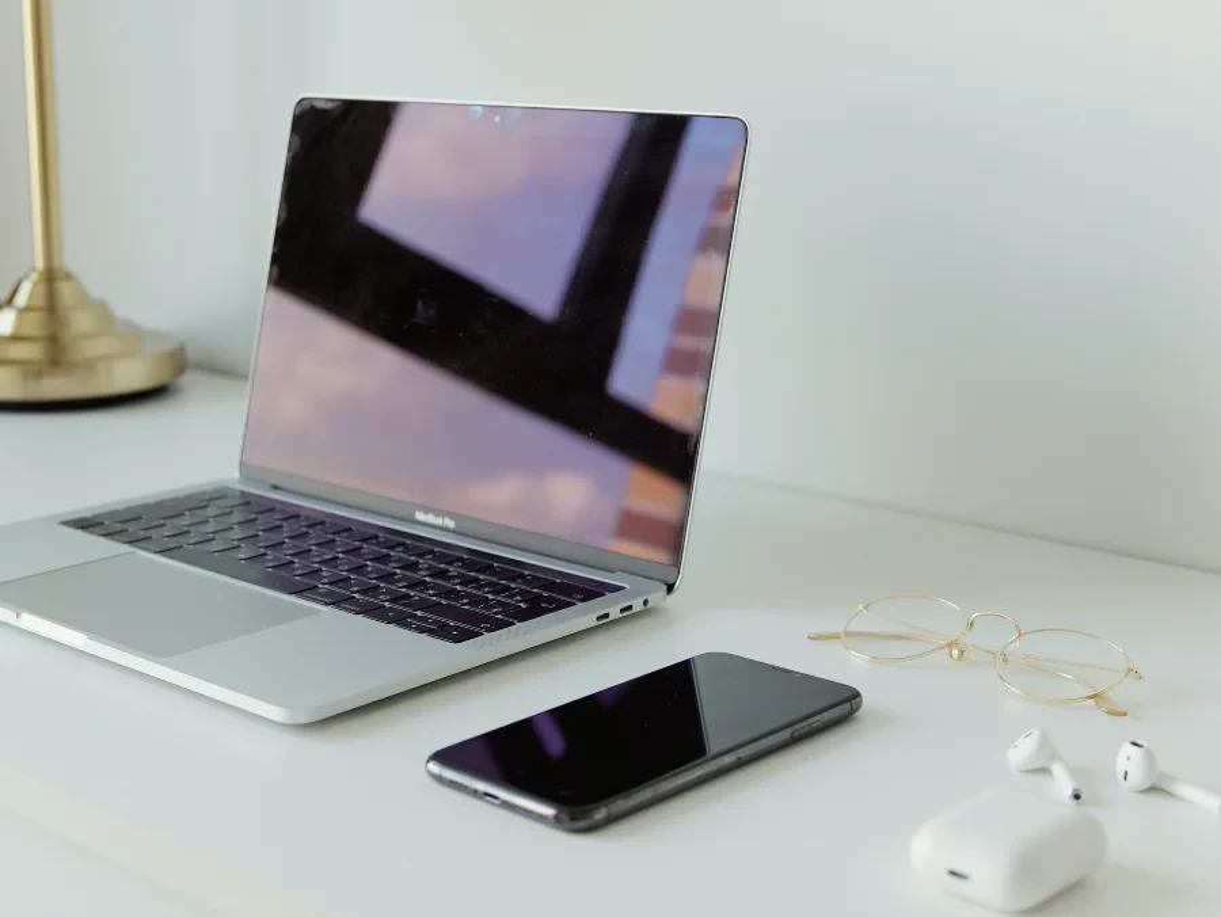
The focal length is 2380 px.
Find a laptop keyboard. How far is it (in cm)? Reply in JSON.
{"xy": [347, 564], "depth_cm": 99.2}
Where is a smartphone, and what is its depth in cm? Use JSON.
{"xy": [643, 738], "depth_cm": 81.5}
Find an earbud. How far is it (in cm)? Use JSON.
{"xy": [1043, 758], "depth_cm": 81.4}
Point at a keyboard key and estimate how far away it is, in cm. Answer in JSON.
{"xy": [239, 570], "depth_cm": 97.7}
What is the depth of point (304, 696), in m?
0.840
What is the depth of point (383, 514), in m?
1.069
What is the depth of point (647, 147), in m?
0.999
